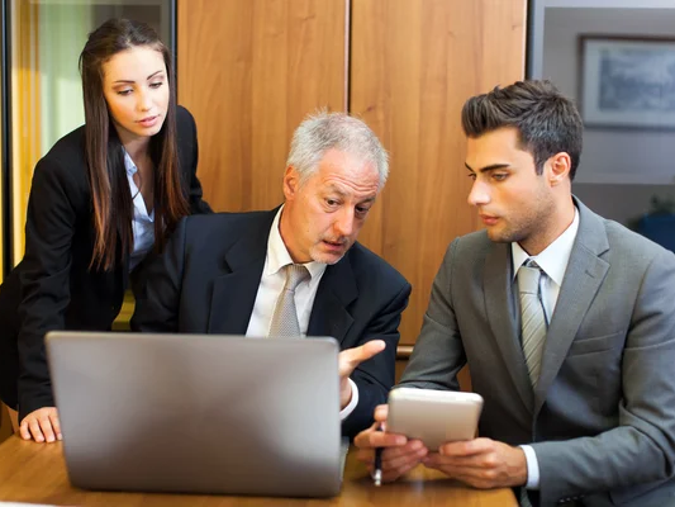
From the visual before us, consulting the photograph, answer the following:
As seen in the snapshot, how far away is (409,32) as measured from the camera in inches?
110

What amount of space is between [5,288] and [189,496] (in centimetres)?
124

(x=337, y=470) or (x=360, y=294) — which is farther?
(x=360, y=294)

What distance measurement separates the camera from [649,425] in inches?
71.2

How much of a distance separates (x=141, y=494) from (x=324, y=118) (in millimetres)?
984

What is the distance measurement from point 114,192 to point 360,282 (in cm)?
64

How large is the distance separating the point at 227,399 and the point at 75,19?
76.2 inches

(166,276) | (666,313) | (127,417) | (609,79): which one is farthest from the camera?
(609,79)

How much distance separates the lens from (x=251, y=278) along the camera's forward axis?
7.15ft

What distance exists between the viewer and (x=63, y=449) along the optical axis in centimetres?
150

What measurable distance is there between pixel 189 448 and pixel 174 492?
0.36ft

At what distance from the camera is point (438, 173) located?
283 centimetres

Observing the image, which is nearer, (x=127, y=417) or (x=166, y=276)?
(x=127, y=417)

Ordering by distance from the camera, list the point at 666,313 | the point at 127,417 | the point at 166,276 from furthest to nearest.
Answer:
the point at 166,276
the point at 666,313
the point at 127,417

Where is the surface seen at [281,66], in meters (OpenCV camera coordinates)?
(-0.16, -0.54, 2.83)

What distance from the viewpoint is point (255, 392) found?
1.40m

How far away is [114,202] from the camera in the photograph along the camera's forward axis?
7.65ft

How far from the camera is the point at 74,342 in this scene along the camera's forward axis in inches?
55.0

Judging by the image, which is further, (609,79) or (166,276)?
(609,79)

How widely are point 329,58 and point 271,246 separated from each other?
81cm

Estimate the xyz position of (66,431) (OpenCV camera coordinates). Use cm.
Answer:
(-41, 27, 148)

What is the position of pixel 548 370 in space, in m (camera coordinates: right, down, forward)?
(0.41, 0.23, 1.89)

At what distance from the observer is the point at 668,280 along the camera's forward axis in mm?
1912
